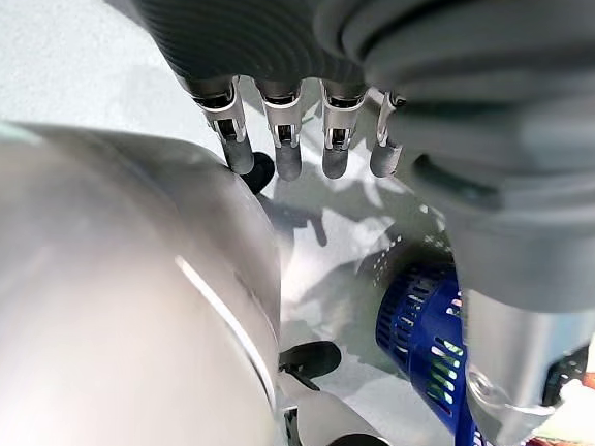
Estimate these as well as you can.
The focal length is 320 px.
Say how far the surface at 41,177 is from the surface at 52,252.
20 mm
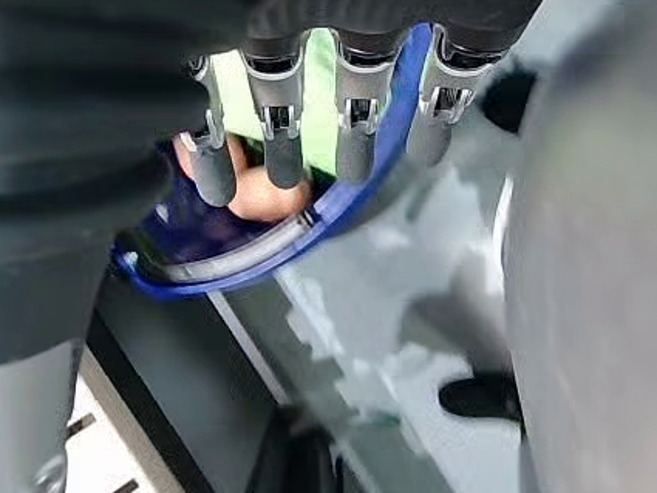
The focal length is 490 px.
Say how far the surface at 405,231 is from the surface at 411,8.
672 mm
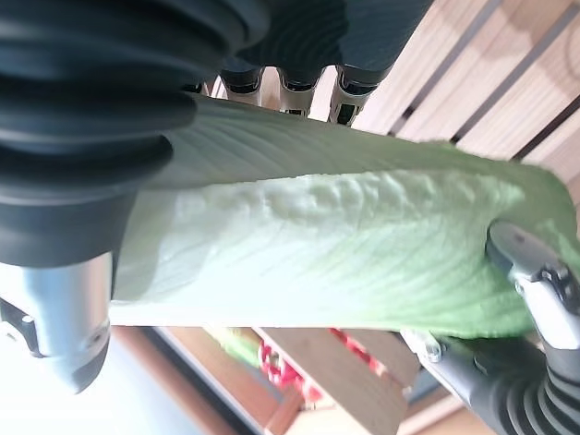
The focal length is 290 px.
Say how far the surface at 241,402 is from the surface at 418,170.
740 mm
